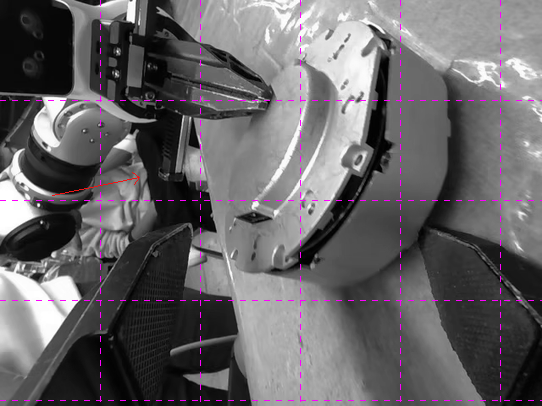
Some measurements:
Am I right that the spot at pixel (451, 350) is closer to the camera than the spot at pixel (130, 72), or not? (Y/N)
Y
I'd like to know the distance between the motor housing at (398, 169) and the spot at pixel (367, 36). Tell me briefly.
Around 3.7 centimetres, point to point.
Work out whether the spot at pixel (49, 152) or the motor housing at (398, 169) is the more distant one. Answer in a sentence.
It would be the spot at pixel (49, 152).
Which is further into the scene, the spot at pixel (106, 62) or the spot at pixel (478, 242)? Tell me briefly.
The spot at pixel (106, 62).
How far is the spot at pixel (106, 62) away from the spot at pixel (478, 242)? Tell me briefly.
Somewhere around 16.1 centimetres.
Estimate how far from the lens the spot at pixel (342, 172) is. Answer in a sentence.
The spot at pixel (342, 172) sits about 8.2 centimetres away.
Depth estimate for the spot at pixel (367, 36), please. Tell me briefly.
Estimated at 9.0 centimetres.
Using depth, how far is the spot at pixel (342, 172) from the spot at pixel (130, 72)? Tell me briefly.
Around 11.5 centimetres.
